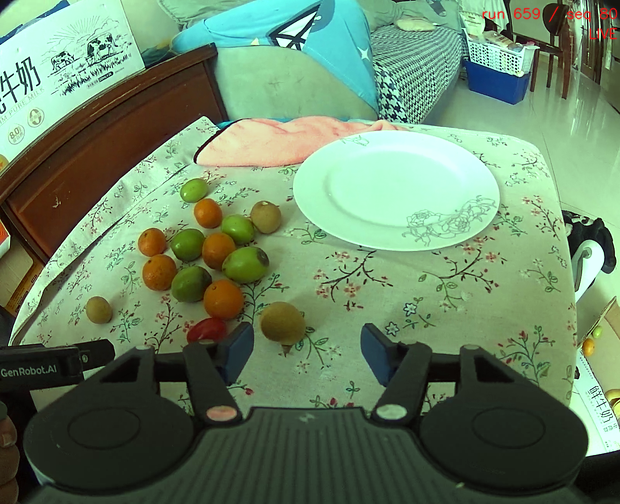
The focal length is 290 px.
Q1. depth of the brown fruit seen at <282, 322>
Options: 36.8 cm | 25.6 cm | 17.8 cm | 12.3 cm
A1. 17.8 cm

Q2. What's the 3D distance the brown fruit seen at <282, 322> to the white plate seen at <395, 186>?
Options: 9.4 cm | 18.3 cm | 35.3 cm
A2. 18.3 cm

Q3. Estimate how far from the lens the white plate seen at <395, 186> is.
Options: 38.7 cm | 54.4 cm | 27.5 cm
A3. 27.5 cm

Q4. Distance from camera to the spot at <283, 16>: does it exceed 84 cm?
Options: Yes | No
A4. No

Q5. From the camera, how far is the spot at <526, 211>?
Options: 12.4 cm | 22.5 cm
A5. 22.5 cm

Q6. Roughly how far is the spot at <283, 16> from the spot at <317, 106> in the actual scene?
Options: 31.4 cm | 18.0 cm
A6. 18.0 cm

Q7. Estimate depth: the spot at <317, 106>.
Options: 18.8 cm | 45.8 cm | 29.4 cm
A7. 45.8 cm

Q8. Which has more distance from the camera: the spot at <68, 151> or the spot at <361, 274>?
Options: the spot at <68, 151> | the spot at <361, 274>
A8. the spot at <68, 151>

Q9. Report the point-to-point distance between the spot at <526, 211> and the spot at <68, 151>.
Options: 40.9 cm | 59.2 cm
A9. 59.2 cm

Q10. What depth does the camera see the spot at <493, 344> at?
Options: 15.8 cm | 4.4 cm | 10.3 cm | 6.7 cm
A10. 15.8 cm

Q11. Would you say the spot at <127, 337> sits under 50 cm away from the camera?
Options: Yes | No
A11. Yes

